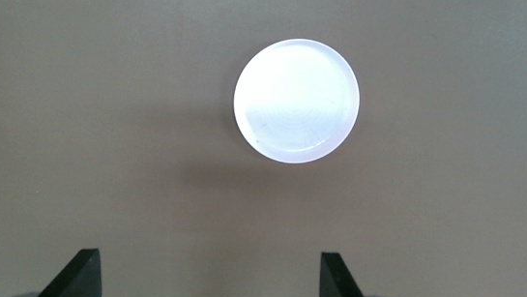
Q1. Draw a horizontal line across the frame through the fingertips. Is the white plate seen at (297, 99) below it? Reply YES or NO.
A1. NO

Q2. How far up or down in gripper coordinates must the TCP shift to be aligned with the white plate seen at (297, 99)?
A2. 0.051 m up

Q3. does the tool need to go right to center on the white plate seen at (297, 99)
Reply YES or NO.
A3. YES

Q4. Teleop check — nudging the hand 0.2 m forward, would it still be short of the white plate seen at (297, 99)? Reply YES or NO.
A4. YES

